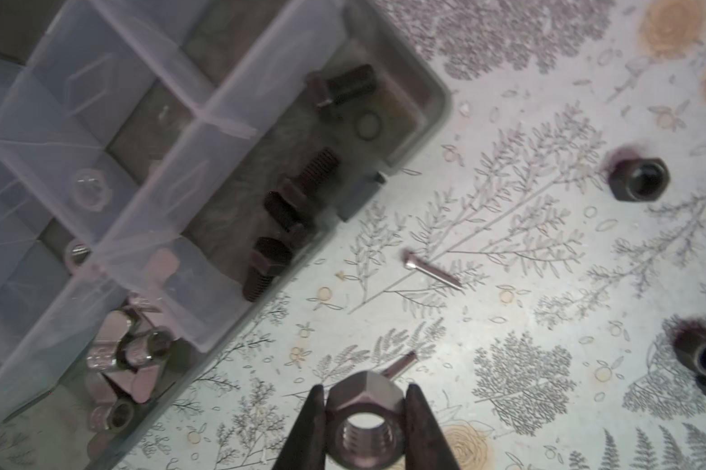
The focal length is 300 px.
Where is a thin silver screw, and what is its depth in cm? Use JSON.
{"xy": [431, 269], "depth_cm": 17.0}
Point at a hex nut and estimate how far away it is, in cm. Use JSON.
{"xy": [366, 431], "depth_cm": 7.5}
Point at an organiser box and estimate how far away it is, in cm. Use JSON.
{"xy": [431, 103], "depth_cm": 16.1}
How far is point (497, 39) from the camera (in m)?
0.15
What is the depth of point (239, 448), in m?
0.20
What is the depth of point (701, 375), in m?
0.16
